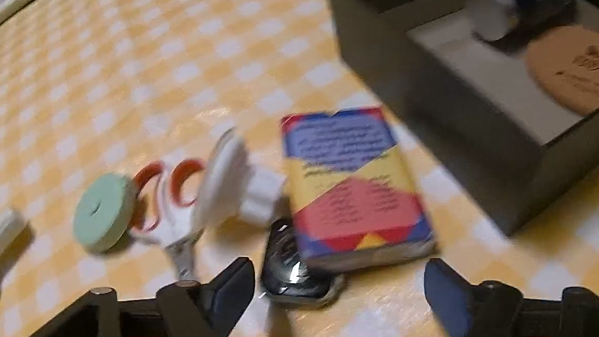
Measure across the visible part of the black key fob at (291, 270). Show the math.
Physical size ≈ 3.9 cm
Opposite edges: (267, 244), (323, 306)
Apparent size = sqrt((323 - 267)^2 + (306 - 244)^2) = 84 px
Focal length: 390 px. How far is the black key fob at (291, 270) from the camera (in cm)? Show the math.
Depth = focal length * physical size / apparent size = 390 * 3.9 / 84 = 18.1 cm
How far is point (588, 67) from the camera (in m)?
0.224
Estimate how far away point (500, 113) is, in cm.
13.7
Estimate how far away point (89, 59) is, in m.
0.308
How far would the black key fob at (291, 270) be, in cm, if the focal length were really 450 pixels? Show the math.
Depth = focal length * physical size / apparent size = 450 * 3.9 / 84 = 20.9 cm
